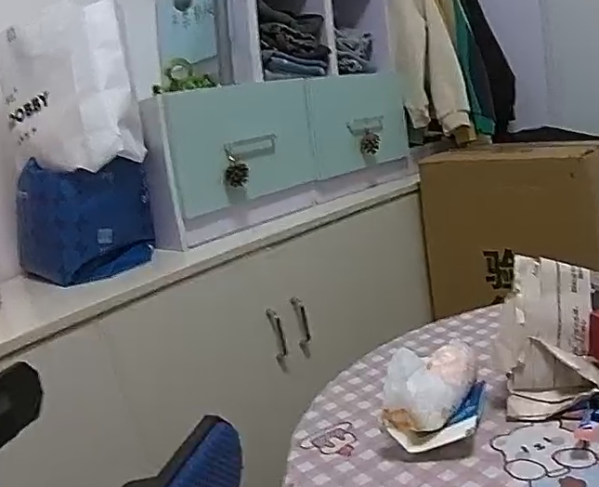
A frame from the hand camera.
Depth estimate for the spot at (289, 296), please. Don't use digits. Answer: One hundred fifteen centimetres.
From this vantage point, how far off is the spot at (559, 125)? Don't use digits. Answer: One hundred seventy-nine centimetres.
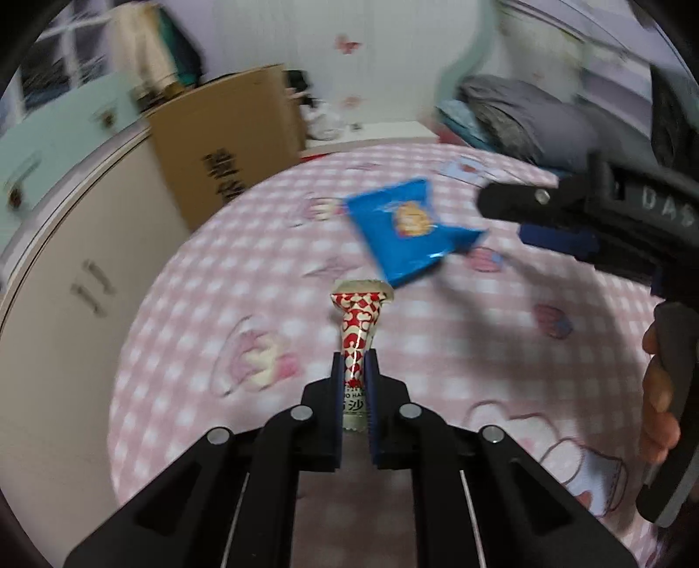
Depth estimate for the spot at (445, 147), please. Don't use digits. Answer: Thirty-one centimetres.
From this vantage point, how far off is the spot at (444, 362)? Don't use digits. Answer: Fourteen centimetres.
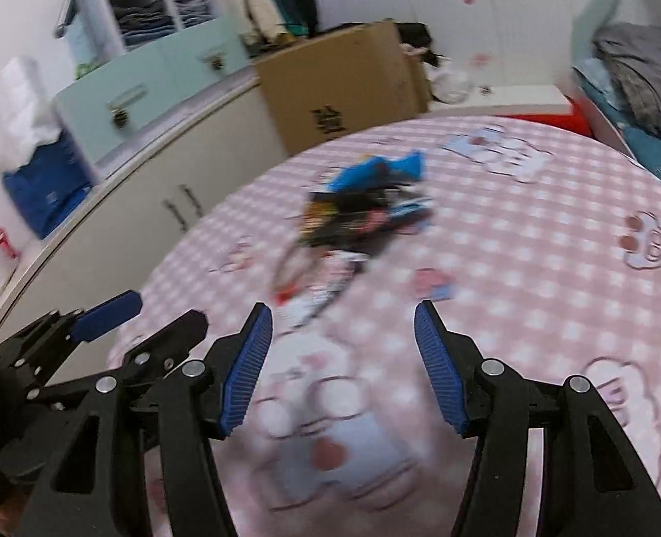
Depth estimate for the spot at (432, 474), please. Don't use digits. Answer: Twelve centimetres.
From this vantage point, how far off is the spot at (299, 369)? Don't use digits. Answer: Nineteen centimetres.
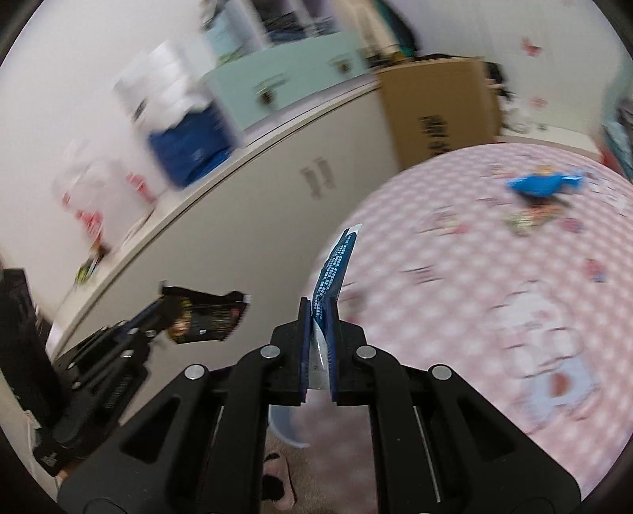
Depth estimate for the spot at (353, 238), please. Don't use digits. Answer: Fifteen centimetres.
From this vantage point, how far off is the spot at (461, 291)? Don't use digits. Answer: Eighteen centimetres.
